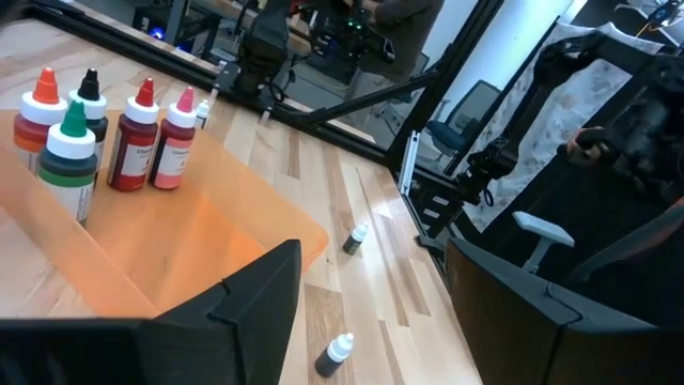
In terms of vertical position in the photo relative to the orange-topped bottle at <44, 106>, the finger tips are further down.
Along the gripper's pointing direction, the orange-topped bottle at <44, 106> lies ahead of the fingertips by 17 centimeters.
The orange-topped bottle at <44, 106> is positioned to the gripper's left.
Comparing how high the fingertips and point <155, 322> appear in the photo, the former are higher.
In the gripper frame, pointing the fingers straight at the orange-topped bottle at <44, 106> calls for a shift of 24 centimeters left and 3 centimeters up.
